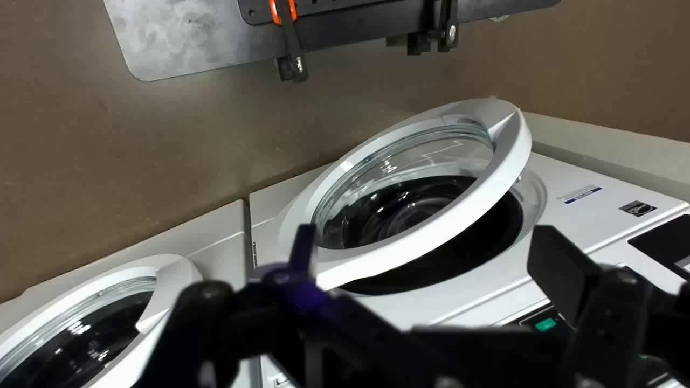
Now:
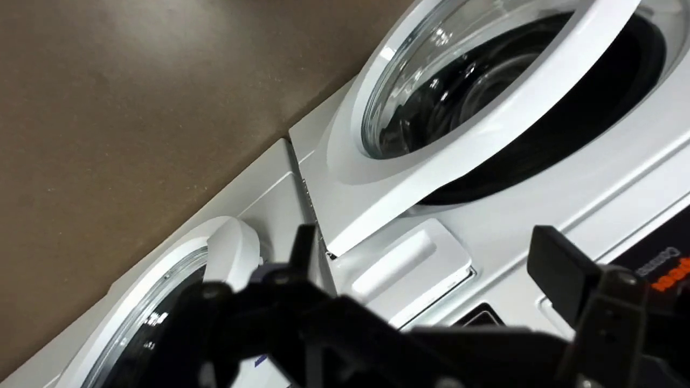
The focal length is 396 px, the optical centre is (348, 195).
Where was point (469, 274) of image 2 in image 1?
hidden
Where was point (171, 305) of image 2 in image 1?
[98, 319]
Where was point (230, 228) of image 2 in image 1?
[182, 266]
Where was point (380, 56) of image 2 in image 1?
[343, 164]
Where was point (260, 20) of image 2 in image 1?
[255, 103]
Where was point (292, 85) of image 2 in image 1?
[263, 159]
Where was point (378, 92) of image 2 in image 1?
[334, 189]
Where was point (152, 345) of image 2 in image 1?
[60, 351]
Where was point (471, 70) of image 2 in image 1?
[403, 196]
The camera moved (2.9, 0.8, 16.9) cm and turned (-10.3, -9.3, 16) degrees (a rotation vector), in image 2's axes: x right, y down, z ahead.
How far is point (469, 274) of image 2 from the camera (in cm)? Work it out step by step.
In image 1: hidden, so can't triangulate
Estimated depth ≈ 39.2 cm
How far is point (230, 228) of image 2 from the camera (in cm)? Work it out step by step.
In image 1: (182, 266)
Lens distortion: small
With the camera's turn undone = (182, 266) rotated by (10.3, 9.3, -16) degrees = (270, 224)
Shift in x = 270 − 230 = 40 px
Pixels from centre = 270 − 348 = -78 px
Depth = (focal length × move right − pixels from centre × move ahead) ÷ shift = (396 × 2.9 − (-78) × 16.9) ÷ 40 = (1148.4 − (-1318.2)) ÷ 40 = 2466.6 ÷ 40 = 61.7 cm
